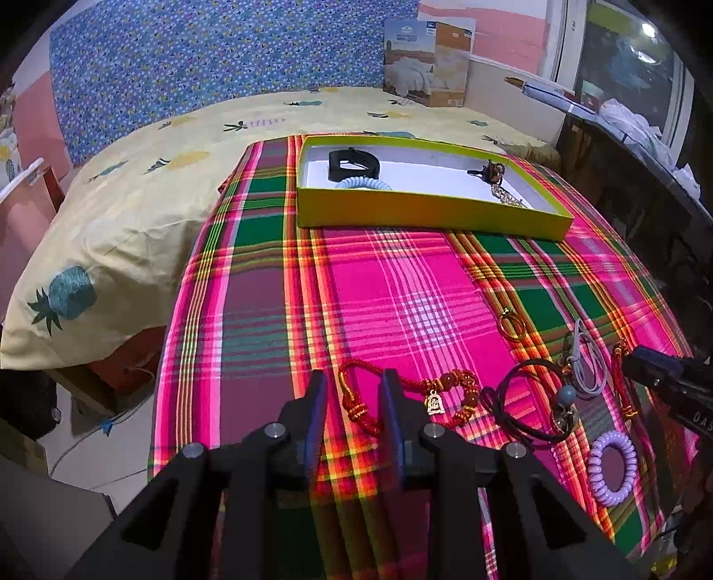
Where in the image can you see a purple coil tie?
(611, 466)

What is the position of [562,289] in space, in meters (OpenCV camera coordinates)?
(0.181, -0.015, 0.186)

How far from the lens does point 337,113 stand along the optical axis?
787 millimetres

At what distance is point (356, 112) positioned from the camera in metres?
0.81

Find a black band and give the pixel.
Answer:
(354,163)

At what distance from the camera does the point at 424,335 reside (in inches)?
5.88

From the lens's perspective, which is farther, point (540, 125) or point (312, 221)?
point (540, 125)

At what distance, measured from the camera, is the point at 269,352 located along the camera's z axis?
0.14m

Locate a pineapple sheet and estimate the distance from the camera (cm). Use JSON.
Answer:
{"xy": [134, 188], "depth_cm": 39.9}

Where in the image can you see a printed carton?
[426,63]

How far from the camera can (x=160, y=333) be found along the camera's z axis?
52.0 cm

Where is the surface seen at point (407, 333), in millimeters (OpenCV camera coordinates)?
(31, 15, 150)

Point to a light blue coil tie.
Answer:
(363, 183)

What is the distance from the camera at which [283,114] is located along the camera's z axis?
2.495 feet

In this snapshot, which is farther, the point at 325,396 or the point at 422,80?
the point at 422,80

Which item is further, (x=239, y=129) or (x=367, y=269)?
(x=239, y=129)

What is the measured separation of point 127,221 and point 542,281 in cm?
56.2

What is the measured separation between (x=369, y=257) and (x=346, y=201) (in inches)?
1.79

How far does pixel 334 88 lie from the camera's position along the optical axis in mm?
1122

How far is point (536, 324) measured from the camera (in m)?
0.16

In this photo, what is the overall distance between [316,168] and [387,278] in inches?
7.12

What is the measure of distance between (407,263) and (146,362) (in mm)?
685

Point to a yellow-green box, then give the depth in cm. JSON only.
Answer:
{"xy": [428, 214], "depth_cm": 20.3}
